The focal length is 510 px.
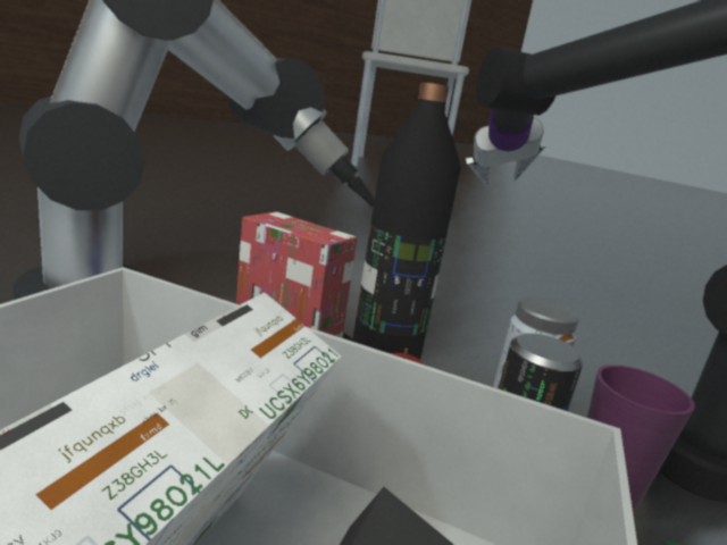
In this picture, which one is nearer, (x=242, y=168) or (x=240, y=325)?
(x=240, y=325)

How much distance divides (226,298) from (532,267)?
2.203 feet

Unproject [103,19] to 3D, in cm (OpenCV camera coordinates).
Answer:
(-25.7, -25.0, 50.4)

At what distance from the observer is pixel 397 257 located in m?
0.550

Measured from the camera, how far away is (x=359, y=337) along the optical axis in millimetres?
602

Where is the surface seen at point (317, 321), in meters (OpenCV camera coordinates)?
(-0.035, 0.037, 0.386)

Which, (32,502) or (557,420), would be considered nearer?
(32,502)

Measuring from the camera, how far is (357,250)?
1013 mm

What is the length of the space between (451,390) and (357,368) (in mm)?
70

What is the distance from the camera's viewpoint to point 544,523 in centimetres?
34.6

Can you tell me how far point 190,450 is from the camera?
0.205 m

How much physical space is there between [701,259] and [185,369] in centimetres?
158.0

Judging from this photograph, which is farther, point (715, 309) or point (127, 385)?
point (715, 309)

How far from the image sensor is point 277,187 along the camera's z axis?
4.898 feet

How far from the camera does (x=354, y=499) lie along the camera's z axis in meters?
0.385

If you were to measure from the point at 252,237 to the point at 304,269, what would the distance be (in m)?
0.055

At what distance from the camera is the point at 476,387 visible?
33.9 centimetres
